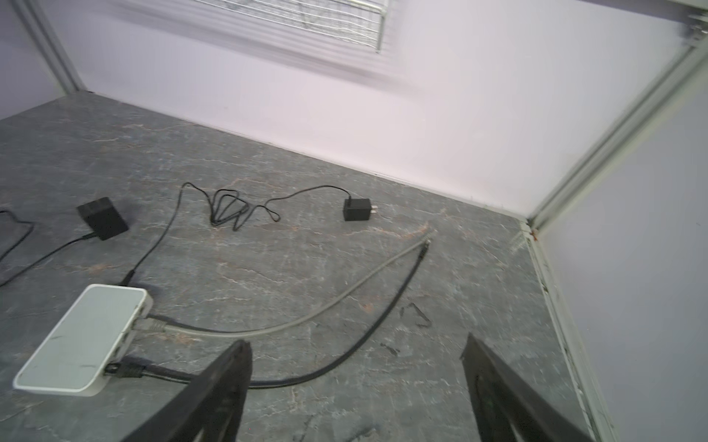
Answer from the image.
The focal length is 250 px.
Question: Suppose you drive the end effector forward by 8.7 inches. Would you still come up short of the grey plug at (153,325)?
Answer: no

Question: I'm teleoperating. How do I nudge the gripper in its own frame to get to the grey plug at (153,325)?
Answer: 9.5 inches left, then 6.2 inches down, then 5.8 inches forward

